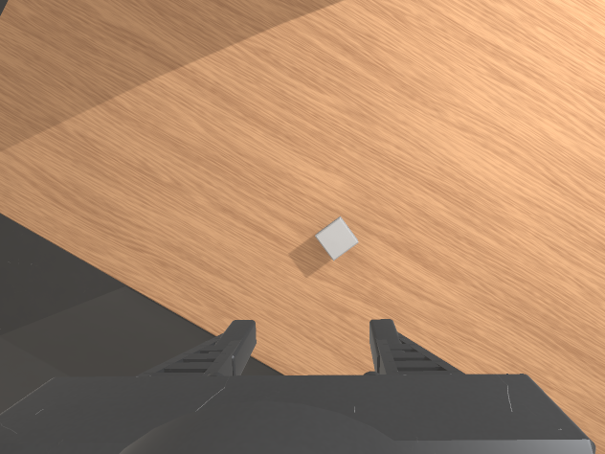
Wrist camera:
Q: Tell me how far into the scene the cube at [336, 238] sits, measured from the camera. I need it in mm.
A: Roughly 345 mm
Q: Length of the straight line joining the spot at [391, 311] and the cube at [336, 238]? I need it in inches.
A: Roughly 4.4 in
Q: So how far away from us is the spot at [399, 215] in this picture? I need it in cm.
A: Roughly 36.7 cm
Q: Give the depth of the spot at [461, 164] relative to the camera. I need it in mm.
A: Roughly 354 mm
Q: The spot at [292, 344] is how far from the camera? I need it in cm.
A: Roughly 39.2 cm
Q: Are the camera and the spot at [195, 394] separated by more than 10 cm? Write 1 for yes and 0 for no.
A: 0
